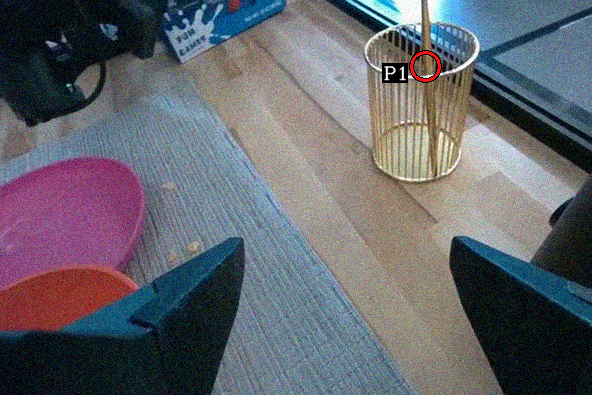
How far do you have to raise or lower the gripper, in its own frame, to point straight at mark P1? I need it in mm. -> 53 millimetres up
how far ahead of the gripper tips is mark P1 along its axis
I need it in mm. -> about 198 millimetres
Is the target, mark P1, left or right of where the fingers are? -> right
